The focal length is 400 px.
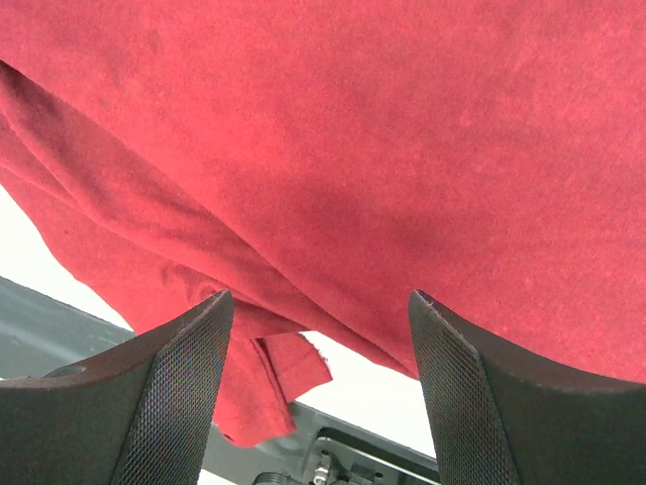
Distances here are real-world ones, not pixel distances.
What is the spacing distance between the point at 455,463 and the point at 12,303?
0.352 metres

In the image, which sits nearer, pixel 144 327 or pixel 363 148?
pixel 363 148

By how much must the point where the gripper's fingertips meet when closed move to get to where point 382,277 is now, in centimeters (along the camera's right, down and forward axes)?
(3.3, -0.3, 6.6)

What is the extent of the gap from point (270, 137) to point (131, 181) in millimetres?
92

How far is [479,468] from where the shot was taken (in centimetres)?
8.2

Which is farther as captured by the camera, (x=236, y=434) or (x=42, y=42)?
(x=236, y=434)

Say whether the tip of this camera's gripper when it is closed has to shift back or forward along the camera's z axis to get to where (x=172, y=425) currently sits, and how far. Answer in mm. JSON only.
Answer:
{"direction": "back", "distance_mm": 59}

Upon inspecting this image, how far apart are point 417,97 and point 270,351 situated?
175 mm

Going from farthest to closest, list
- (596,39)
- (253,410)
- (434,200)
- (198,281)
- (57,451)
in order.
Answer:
1. (253,410)
2. (198,281)
3. (434,200)
4. (596,39)
5. (57,451)

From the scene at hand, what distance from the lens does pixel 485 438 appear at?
0.079m

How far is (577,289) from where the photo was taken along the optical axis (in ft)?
0.622

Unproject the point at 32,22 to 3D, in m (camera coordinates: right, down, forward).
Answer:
(-0.147, -0.114, 0.199)

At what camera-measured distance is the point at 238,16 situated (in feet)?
0.587

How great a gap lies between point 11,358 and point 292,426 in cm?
26.4

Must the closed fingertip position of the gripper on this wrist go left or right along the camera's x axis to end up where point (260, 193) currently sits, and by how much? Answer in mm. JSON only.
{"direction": "left", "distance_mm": 32}

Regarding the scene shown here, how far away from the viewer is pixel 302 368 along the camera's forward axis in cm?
25.4

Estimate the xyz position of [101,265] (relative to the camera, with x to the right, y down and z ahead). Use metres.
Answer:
(-0.150, 0.012, 0.266)

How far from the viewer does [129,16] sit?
19.2cm

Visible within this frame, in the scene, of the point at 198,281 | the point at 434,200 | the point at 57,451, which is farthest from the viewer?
the point at 198,281

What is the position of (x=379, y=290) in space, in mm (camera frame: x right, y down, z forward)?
(31, 24, 219)

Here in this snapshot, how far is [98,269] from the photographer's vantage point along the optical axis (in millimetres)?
267

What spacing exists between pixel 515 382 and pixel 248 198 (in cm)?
17.3

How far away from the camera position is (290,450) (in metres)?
0.295

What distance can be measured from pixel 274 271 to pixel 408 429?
13.6 centimetres

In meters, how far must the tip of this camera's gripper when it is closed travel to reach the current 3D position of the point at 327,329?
0.083

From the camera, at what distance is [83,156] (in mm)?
226
